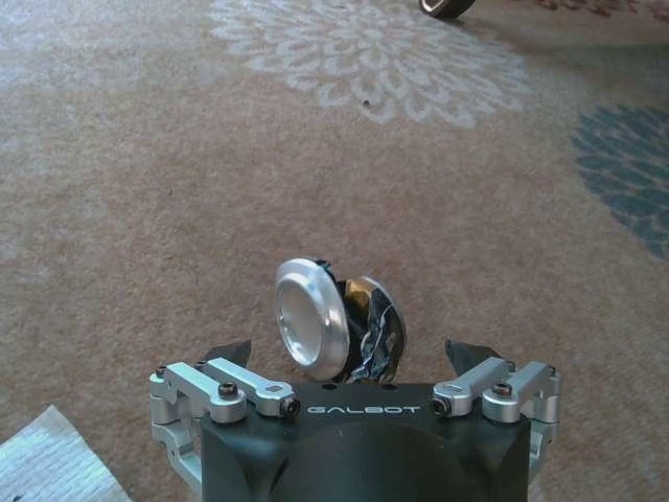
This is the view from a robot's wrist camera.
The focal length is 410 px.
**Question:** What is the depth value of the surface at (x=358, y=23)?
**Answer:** 588 mm

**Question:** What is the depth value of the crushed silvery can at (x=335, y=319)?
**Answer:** 196 mm

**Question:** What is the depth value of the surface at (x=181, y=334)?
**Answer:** 240 mm

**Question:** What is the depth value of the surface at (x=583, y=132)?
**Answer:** 483 mm

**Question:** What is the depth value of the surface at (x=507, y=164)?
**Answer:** 412 mm

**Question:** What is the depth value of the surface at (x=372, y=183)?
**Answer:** 358 mm

